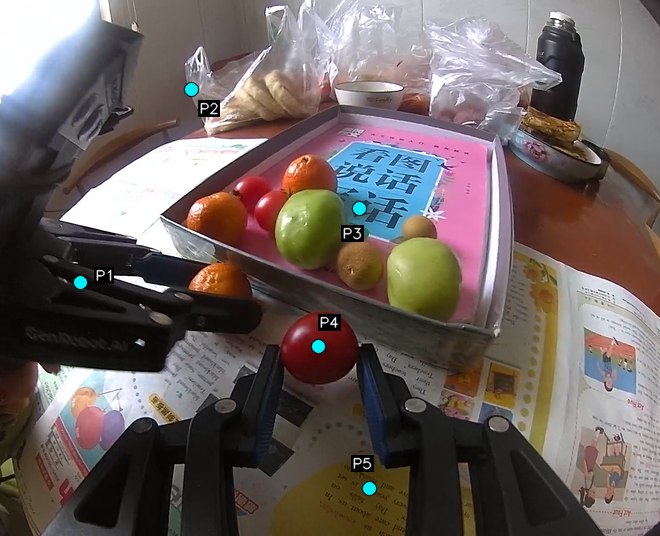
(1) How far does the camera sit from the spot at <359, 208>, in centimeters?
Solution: approx. 21.9 centimetres
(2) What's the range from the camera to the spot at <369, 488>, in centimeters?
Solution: approx. 9.4 centimetres
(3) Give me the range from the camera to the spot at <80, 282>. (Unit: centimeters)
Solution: approx. 7.4 centimetres
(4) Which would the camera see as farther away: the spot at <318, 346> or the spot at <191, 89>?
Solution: the spot at <191, 89>
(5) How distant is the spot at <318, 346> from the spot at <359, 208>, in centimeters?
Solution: approx. 14.0 centimetres
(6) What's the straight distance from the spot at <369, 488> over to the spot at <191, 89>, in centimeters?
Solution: approx. 56.8 centimetres
